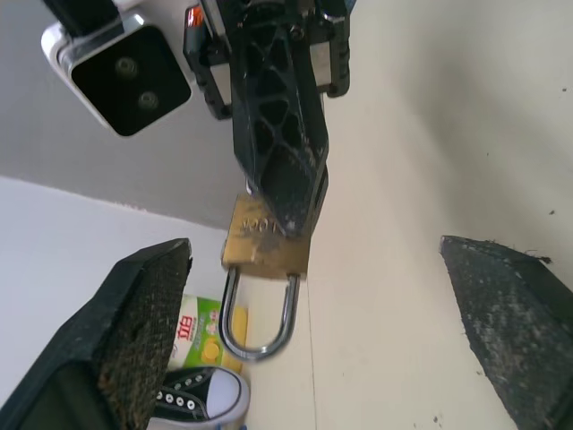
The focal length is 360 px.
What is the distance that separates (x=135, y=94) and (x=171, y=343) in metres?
0.11

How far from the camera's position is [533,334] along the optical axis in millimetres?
65

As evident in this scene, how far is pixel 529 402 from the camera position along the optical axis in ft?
0.22

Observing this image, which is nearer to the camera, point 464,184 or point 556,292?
point 556,292

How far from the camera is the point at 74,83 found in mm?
133

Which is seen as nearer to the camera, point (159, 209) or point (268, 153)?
point (268, 153)

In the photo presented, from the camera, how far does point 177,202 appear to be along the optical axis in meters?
0.87

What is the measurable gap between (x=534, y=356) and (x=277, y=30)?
10.8 centimetres

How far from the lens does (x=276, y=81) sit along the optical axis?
10.5 cm

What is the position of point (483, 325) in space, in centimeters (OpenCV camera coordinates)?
(4.5, 2.5, 8.0)

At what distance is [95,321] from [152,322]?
1.4 centimetres

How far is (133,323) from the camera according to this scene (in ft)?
0.21

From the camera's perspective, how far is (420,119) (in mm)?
288

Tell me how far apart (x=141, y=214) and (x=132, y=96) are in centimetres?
78.1

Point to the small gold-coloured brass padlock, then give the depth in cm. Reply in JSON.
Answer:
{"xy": [264, 241], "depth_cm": 9.5}

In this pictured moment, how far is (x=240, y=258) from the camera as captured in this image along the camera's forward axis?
94mm

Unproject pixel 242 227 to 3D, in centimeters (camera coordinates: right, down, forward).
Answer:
(-1.2, 0.3, 9.7)

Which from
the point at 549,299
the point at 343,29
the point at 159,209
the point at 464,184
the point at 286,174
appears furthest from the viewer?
the point at 159,209
